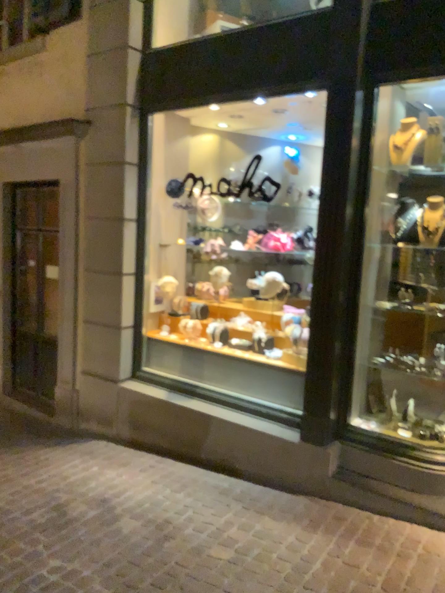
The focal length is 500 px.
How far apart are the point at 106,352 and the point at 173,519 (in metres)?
1.87

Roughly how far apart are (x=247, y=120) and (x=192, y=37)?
0.81 metres

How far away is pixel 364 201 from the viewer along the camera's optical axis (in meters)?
3.34

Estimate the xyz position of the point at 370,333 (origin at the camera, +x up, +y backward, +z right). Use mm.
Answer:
(-322, -3697, 1104)

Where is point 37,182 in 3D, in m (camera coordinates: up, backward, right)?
(1.04, -4.84, -1.79)

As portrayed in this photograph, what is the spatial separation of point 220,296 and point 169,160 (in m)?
1.36

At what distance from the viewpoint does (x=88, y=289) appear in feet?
15.2

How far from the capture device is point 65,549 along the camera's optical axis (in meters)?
2.77

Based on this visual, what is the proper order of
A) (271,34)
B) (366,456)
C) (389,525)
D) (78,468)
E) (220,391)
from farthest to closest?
(220,391) → (78,468) → (271,34) → (366,456) → (389,525)

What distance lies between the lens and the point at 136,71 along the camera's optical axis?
13.8ft

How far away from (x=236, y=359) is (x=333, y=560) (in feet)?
5.82

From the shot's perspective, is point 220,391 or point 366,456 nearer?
point 366,456

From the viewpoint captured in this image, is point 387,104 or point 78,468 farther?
point 78,468

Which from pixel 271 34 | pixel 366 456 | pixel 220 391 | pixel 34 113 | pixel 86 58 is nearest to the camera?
pixel 366 456

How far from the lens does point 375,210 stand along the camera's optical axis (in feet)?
11.4

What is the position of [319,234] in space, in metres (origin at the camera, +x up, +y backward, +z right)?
(0.36, -3.23, 0.63)

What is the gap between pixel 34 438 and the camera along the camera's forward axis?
14.5 ft

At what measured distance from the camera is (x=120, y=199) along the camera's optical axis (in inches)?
169

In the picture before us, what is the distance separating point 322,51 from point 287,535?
119 inches

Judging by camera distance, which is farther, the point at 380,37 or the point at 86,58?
the point at 86,58

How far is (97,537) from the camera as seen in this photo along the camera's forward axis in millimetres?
2875

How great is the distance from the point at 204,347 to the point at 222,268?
0.90 m

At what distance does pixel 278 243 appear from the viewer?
4035mm
